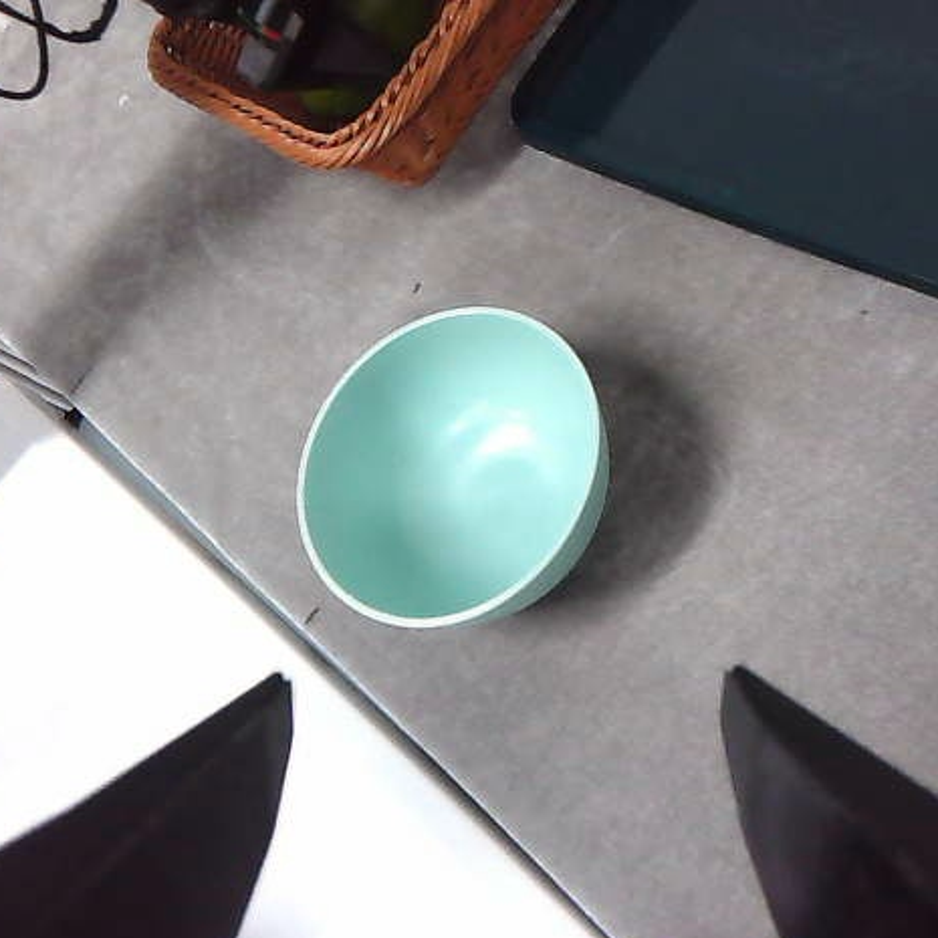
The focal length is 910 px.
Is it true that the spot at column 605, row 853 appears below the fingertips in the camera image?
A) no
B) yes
B) yes
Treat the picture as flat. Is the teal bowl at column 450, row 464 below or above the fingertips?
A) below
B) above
B) above
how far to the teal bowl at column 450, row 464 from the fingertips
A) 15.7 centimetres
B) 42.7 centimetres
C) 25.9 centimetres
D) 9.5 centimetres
C) 25.9 centimetres
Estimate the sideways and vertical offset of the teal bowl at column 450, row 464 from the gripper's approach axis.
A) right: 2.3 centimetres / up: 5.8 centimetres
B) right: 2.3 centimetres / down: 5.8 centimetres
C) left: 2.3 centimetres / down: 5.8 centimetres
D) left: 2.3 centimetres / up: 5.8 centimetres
C) left: 2.3 centimetres / down: 5.8 centimetres
